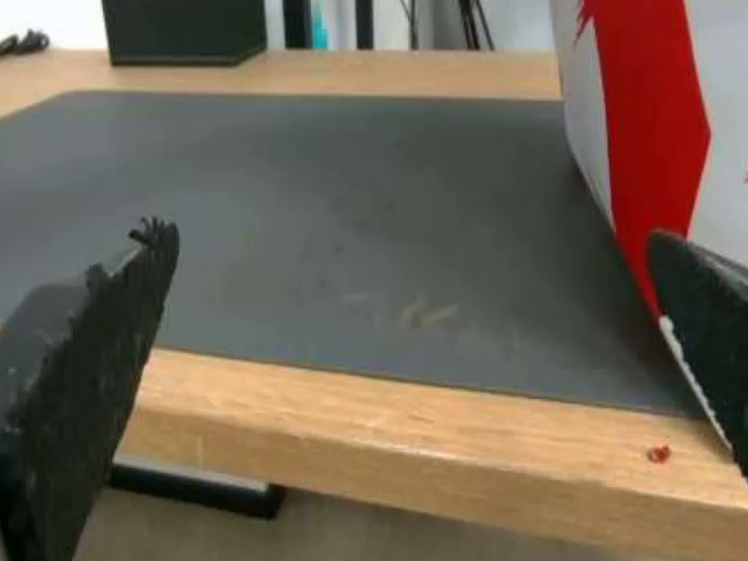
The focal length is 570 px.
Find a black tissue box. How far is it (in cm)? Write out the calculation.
Pixel: (182, 14)
Edges: (104, 22), (263, 14)
Apparent size = sqrt((263 - 104)^2 + (22 - 14)^2) = 159 px
Real size: about 22.8 cm
Distance = focal length * real size / apparent size = 570 * 22.8 / 159 = 81.7 cm
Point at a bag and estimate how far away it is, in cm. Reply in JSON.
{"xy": [691, 21], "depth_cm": 19.9}
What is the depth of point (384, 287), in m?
0.319
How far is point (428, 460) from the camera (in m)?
0.233
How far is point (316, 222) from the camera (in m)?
0.387
